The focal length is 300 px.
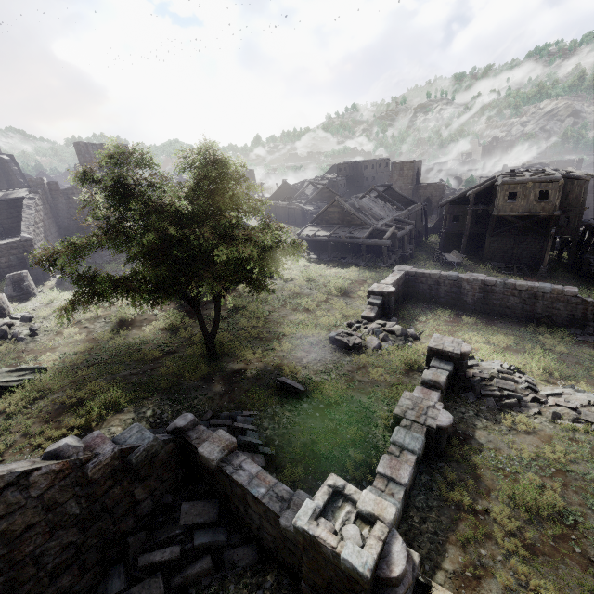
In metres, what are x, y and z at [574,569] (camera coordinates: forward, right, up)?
(6.40, 5.97, -5.87)

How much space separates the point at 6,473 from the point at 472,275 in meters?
23.8

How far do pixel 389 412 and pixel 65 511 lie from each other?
10011mm

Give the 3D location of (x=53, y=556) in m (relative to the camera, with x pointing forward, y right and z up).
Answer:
(5.54, -4.55, -4.84)

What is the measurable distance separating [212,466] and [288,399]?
5370 mm

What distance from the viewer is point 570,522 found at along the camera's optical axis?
735cm

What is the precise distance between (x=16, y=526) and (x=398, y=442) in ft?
27.7

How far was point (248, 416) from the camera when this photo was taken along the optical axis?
1132cm

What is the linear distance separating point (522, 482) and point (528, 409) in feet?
14.7

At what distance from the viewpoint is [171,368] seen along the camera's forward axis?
13852 millimetres

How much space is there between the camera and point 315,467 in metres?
9.38

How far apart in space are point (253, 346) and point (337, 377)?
5.03 m

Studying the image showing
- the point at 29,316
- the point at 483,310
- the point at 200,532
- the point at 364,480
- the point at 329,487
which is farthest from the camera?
the point at 483,310

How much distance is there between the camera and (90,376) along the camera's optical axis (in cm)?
1362

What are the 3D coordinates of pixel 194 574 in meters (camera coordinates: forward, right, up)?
(6.56, -2.26, -6.14)

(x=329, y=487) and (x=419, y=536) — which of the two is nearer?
(x=329, y=487)

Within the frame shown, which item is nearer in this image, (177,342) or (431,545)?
(431,545)

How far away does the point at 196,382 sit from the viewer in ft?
42.6

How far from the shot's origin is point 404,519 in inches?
308

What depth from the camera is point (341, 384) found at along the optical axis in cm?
1328

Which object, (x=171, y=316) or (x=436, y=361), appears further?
(x=171, y=316)

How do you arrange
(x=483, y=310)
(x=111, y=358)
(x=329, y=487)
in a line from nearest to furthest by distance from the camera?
1. (x=329, y=487)
2. (x=111, y=358)
3. (x=483, y=310)

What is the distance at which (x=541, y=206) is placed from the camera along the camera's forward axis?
2755 cm
